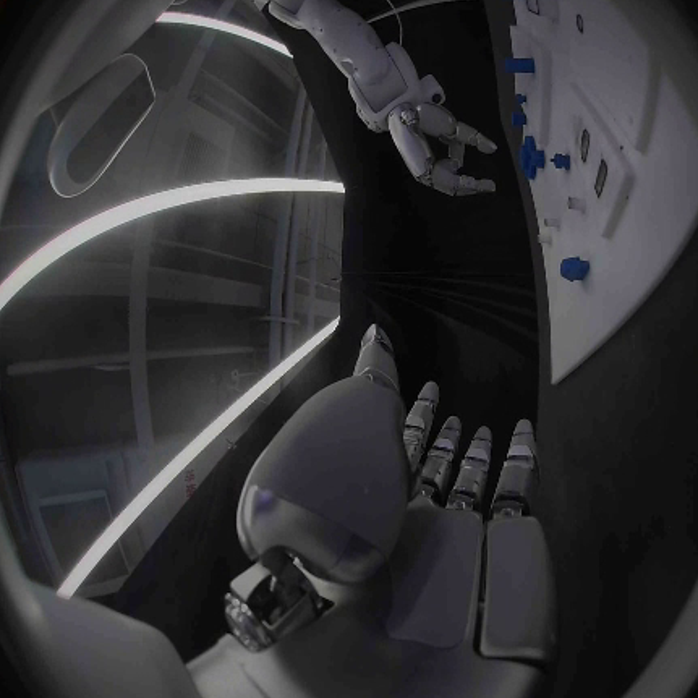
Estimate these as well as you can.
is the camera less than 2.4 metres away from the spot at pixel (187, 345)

Yes

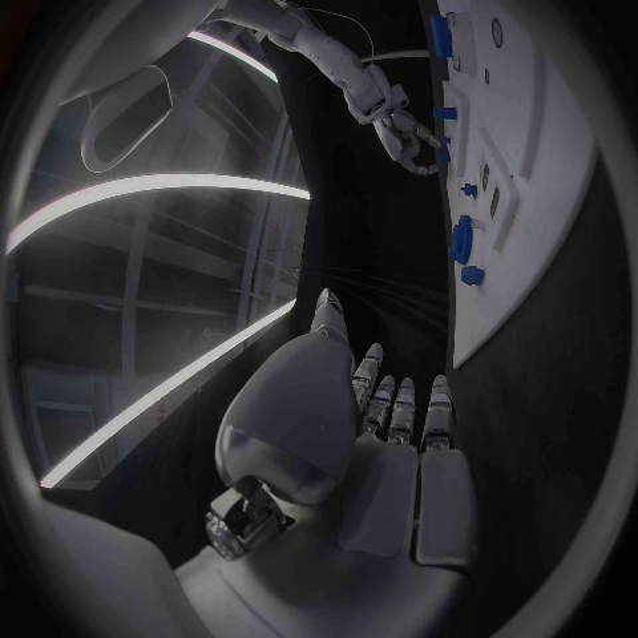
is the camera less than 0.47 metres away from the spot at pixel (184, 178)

No

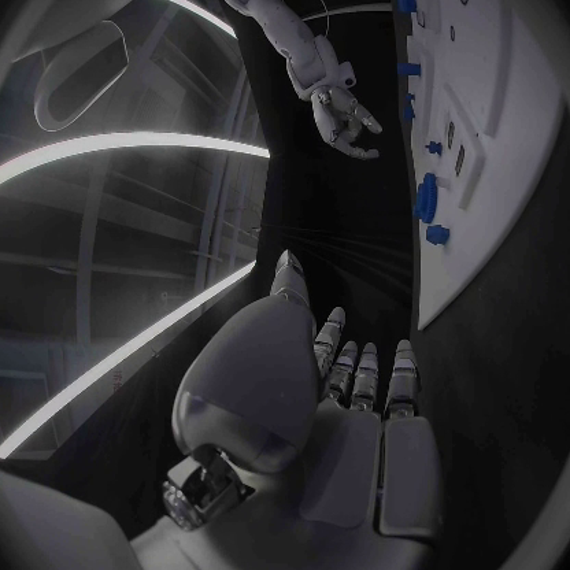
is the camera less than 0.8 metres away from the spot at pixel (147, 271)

No

